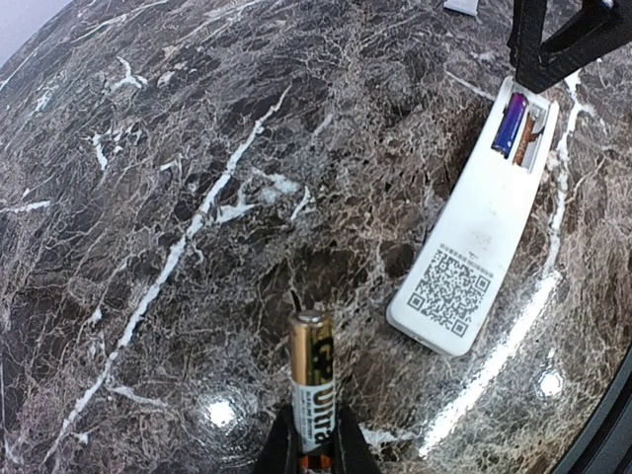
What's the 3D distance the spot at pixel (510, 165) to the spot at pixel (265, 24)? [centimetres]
around 19.8 cm
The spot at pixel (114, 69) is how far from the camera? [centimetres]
around 23.3 cm
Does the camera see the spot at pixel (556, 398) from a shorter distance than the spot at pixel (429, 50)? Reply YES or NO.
YES
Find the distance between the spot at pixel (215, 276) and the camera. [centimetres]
around 15.7 cm
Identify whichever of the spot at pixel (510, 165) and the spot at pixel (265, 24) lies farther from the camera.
the spot at pixel (265, 24)
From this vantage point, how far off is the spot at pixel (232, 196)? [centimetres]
around 17.0 cm
